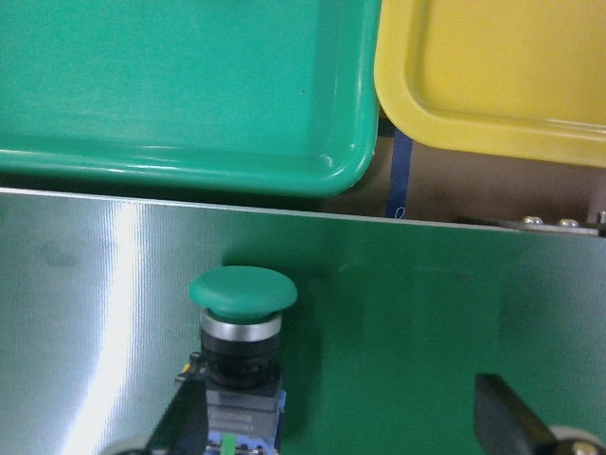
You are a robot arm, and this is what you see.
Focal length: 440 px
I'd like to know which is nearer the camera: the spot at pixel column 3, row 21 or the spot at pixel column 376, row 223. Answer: spot at pixel column 376, row 223
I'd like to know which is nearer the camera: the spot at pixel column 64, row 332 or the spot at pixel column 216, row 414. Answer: spot at pixel column 216, row 414
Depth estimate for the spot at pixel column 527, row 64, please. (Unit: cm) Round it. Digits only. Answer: 23
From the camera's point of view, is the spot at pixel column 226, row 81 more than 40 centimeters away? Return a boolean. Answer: False
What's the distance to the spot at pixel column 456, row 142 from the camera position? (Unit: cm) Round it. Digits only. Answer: 21
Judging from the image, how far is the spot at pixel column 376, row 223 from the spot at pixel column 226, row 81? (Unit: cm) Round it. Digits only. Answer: 12
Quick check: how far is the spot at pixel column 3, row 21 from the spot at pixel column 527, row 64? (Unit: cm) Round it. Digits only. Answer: 28
